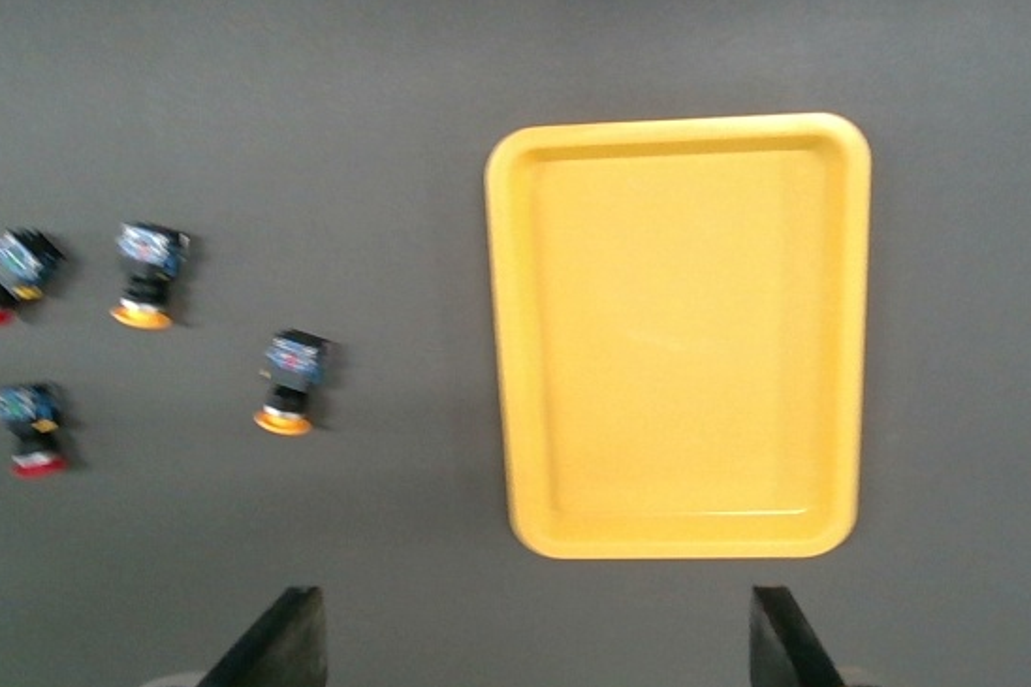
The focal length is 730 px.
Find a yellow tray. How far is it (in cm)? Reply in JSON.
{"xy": [680, 335], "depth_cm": 56.2}
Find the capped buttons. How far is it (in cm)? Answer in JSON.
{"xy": [149, 273], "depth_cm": 56.6}
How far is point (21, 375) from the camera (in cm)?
62.8
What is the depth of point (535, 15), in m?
0.518
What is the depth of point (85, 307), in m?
0.607
